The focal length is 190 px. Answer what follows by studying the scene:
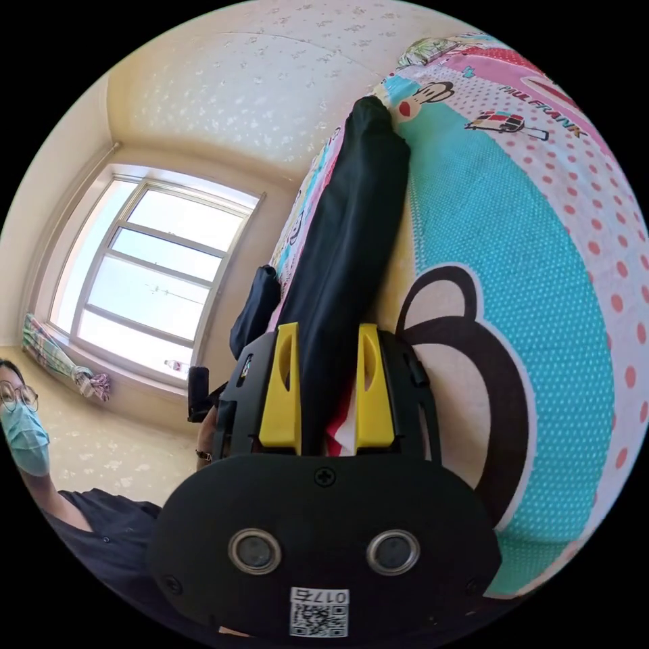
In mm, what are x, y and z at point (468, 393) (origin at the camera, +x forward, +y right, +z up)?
(73, 70, -30)

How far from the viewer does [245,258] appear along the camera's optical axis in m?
1.41

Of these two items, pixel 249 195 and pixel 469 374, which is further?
pixel 249 195

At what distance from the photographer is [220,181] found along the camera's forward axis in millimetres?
1275

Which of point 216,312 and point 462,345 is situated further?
point 216,312

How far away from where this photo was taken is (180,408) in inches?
45.33

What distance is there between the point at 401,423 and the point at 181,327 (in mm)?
1784

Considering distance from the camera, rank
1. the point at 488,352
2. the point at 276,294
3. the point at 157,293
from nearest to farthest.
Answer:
the point at 488,352 < the point at 276,294 < the point at 157,293

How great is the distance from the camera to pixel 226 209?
1.47 metres

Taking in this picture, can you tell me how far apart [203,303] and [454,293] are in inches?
68.95

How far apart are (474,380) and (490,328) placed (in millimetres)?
26

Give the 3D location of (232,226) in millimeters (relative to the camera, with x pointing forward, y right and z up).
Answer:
(1526, -883, 989)

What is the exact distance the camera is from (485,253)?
7.7cm

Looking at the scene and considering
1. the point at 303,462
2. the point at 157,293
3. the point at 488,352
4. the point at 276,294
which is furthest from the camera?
the point at 157,293

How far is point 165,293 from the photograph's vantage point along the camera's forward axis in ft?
4.20

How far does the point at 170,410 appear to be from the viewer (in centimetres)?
111.1

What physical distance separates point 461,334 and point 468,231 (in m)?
0.07

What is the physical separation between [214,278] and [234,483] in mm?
1659

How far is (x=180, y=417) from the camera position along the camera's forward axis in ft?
3.77

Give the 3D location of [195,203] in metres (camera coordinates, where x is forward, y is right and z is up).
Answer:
(1.365, -1.278, 1.254)

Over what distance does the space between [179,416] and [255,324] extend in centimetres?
127.1

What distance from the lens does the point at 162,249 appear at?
4.132 ft

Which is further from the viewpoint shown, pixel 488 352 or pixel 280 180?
pixel 280 180
